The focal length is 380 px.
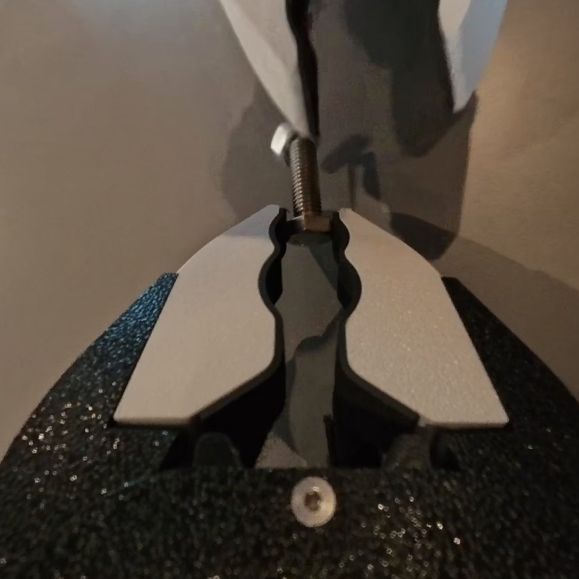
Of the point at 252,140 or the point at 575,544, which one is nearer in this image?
the point at 575,544

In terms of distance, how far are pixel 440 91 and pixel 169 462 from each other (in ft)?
0.512

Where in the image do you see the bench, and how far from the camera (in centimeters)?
(54, 130), 21.2 centimeters

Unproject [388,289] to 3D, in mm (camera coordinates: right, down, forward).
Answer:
(24, -1, 91)

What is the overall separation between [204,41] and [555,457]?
223mm

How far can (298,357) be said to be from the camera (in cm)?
14.3

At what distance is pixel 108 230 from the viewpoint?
0.605 feet

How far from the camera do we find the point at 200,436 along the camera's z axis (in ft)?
0.221

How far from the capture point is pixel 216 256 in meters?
0.102

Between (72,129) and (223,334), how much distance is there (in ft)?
0.633

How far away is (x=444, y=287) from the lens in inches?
3.56

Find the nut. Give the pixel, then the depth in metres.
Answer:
[281,140], 0.130 metres

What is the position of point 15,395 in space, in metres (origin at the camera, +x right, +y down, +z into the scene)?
(-0.121, 0.045, 0.182)

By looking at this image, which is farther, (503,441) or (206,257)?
(206,257)

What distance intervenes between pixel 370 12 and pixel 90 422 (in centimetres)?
19.1

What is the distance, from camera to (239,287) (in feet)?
0.303

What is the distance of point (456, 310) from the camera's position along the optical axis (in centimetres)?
8.5

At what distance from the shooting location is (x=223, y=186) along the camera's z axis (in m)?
0.168

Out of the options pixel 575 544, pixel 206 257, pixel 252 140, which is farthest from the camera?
pixel 252 140

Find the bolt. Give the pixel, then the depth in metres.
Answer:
(305, 178), 0.123 metres
